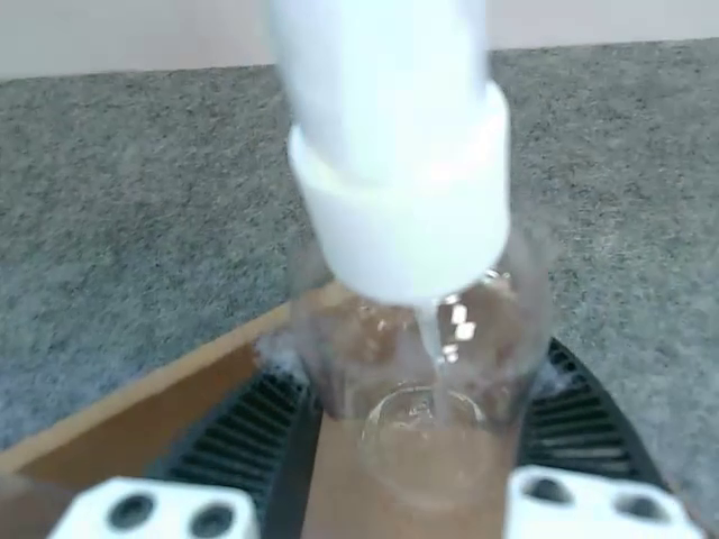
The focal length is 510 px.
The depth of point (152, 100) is 25.2 cm.
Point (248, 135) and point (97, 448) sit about 14.9 cm from each other.
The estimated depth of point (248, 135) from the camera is 23.1 cm.
